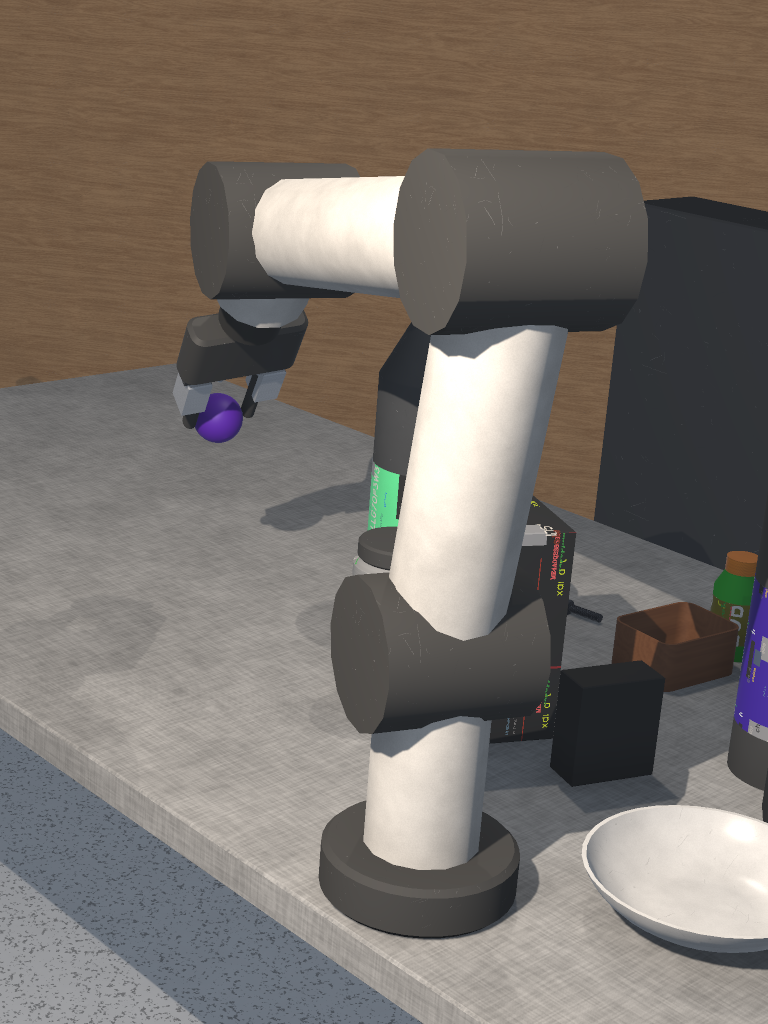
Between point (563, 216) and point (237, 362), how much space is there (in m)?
0.534

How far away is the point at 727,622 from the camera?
59.89 inches

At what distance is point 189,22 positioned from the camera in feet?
12.702

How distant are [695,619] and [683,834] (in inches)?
14.87

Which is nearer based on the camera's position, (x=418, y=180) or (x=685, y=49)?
(x=418, y=180)

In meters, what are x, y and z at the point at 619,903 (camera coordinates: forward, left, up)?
(1.084, -0.146, -0.242)

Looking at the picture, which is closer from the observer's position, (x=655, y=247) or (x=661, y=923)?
(x=661, y=923)

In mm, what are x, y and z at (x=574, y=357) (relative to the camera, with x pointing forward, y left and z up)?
(3982, -433, 351)

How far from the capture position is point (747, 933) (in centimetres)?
111.9

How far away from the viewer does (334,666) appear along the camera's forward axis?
111.7 cm

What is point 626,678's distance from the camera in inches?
50.95

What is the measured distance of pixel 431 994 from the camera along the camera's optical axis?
104.7cm

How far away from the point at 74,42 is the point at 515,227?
3238 mm

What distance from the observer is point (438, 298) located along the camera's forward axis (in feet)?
3.065

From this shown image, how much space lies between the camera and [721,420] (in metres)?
3.276

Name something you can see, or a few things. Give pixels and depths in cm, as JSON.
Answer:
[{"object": "ball", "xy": [220, 419], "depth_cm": 148.3}, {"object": "tray", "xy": [682, 657], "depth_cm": 147.1}]

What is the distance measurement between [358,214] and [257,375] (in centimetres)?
40.4

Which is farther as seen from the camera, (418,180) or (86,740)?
(86,740)
